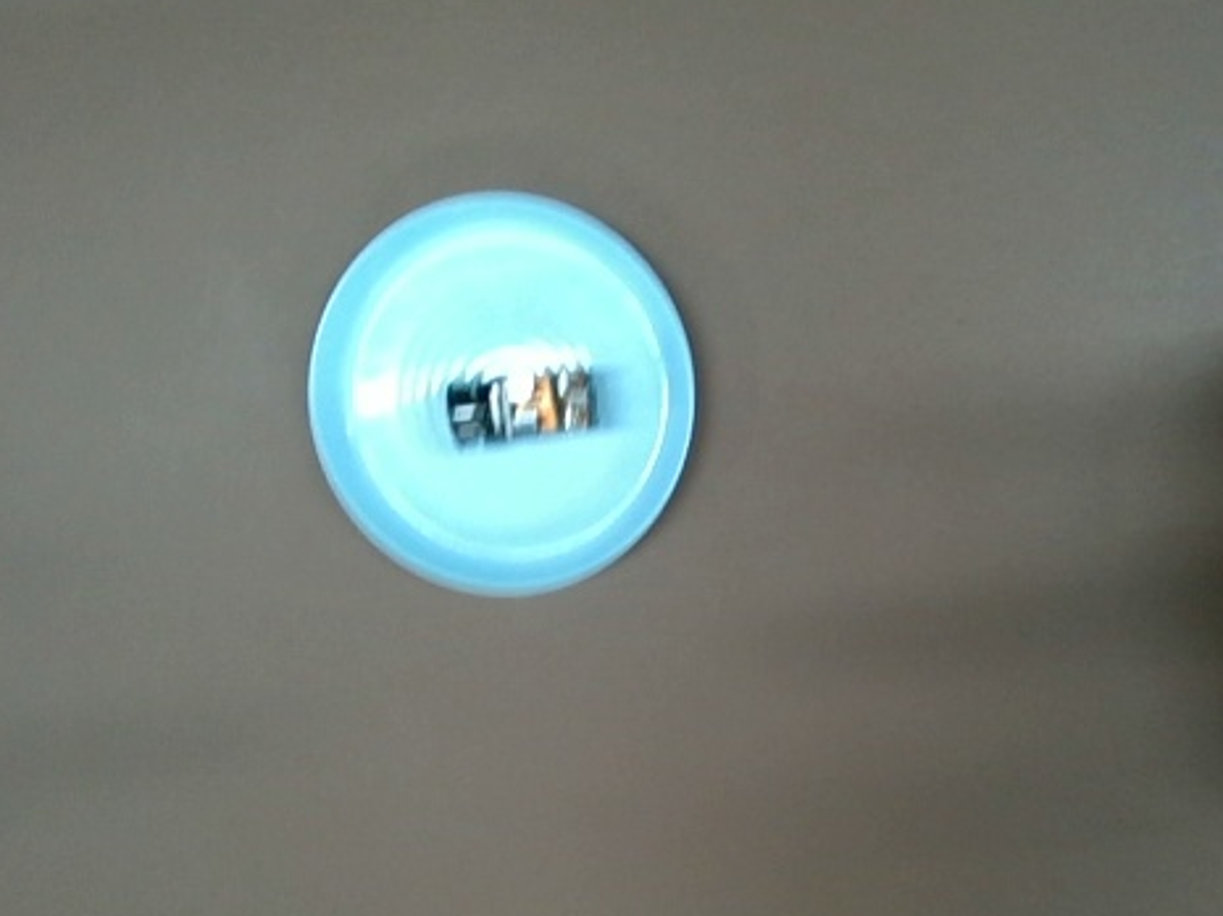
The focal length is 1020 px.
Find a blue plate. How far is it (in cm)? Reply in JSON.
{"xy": [487, 288], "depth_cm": 48.8}
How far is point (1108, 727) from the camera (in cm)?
52.9
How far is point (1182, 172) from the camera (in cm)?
47.3
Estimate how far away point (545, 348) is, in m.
0.494
